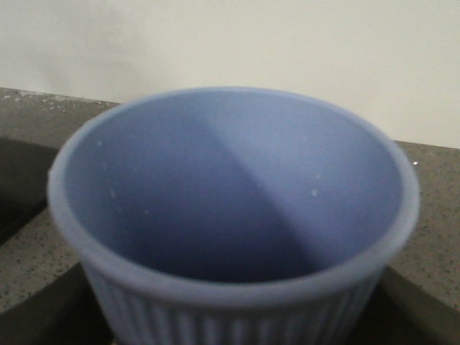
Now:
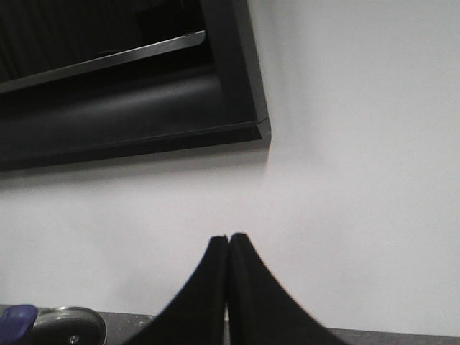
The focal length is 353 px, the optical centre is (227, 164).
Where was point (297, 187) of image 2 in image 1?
out of view
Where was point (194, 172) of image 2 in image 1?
out of view
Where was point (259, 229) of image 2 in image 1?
out of view
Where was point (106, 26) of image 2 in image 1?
out of view
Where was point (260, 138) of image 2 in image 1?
out of view
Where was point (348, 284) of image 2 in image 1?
[300, 51]
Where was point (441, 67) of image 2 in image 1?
out of view
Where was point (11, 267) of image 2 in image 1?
out of view
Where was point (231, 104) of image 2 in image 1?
out of view
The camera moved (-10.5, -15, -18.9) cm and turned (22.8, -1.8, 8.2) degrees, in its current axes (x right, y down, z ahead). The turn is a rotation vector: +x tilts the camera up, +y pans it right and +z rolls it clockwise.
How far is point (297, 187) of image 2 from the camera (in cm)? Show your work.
Match in image 1: out of view, so can't triangulate
Depth by eye ≈ 48.8 cm
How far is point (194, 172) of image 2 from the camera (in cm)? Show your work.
Match in image 1: out of view, so can't triangulate
Depth by eye ≈ 53.2 cm
